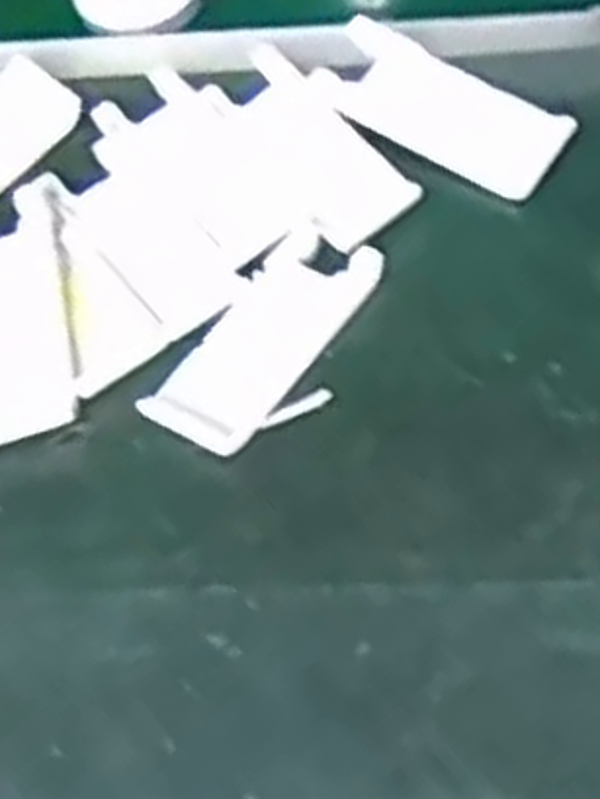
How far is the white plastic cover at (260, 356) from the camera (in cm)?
50.3
